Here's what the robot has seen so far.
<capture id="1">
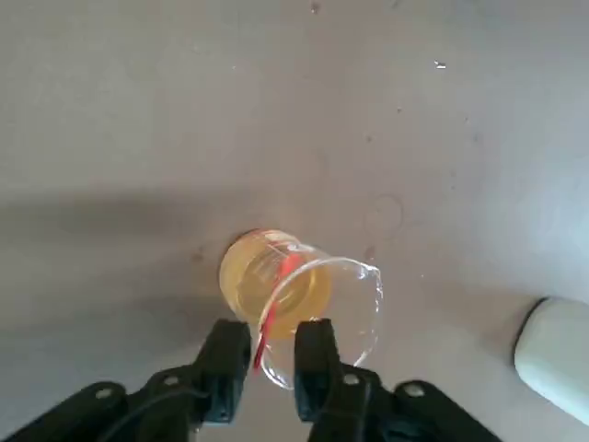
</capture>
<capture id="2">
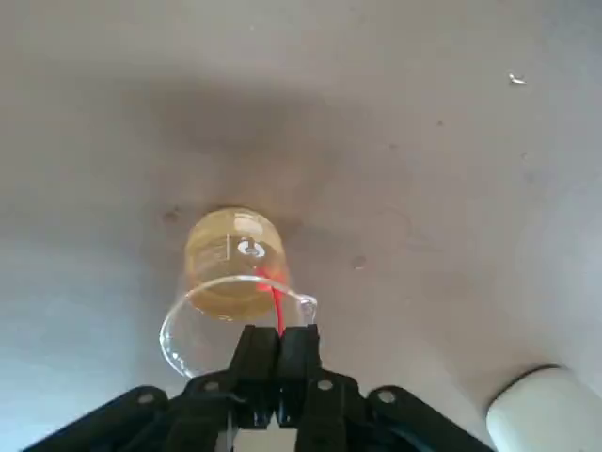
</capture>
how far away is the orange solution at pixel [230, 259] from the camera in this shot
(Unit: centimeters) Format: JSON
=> {"value_cm": 20}
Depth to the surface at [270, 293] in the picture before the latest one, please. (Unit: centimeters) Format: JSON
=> {"value_cm": 19}
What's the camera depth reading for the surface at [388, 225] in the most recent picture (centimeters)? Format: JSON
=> {"value_cm": 29}
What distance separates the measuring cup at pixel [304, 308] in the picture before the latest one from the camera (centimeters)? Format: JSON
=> {"value_cm": 26}
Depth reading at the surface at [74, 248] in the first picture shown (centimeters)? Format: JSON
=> {"value_cm": 22}
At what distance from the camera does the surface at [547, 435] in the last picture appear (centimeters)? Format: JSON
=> {"value_cm": 36}
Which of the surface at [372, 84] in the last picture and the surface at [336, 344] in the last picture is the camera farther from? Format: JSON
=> {"value": "surface at [336, 344] in the last picture"}
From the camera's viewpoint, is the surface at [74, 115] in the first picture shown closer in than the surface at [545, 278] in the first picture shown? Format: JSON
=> {"value": true}
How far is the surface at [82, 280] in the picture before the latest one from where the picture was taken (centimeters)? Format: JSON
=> {"value_cm": 22}
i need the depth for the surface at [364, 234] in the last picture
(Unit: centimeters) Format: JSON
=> {"value_cm": 29}
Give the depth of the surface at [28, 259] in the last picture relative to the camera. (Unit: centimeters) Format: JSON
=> {"value_cm": 25}
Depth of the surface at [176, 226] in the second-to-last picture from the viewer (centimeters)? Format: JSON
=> {"value_cm": 24}
